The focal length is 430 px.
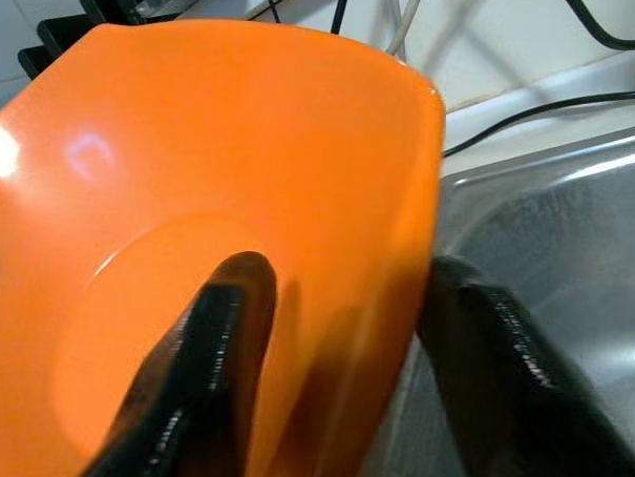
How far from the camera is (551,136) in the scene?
350mm

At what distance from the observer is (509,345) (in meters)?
0.065

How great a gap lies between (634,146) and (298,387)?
0.308m

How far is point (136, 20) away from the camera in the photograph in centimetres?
41.7

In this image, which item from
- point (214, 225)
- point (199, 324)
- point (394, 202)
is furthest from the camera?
point (214, 225)

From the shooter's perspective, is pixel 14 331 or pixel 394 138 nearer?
pixel 394 138

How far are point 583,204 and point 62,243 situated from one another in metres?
0.320

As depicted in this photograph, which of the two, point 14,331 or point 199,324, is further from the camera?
point 14,331

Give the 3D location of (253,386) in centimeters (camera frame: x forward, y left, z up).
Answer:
(7.9, 1.2, -2.8)

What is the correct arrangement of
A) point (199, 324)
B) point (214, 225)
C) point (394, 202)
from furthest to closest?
point (214, 225) → point (394, 202) → point (199, 324)

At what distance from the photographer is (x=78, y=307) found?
0.164 metres

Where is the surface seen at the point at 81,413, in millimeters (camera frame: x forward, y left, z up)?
(153, 87, -65)

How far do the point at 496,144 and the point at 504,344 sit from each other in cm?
35.9

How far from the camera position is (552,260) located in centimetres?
30.8

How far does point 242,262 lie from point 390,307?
3.5cm

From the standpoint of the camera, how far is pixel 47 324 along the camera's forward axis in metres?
0.161

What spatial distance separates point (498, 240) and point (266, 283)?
0.810 ft

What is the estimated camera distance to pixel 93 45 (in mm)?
175

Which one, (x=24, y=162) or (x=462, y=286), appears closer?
(x=462, y=286)

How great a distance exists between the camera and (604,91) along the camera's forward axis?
1.118ft

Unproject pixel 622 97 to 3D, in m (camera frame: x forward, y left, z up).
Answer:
(0.329, -0.240, 0.111)

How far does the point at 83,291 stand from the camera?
0.167m

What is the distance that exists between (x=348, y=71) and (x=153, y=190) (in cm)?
9.6
